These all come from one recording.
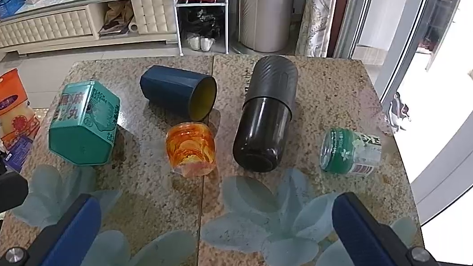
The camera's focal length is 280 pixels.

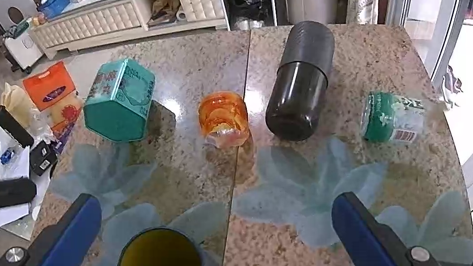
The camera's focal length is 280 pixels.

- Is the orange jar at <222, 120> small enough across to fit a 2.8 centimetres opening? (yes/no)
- No
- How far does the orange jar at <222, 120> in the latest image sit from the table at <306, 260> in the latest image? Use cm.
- Best guess: 19.5 centimetres.
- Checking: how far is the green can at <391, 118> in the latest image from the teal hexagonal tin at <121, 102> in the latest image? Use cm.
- About 34.9 centimetres.
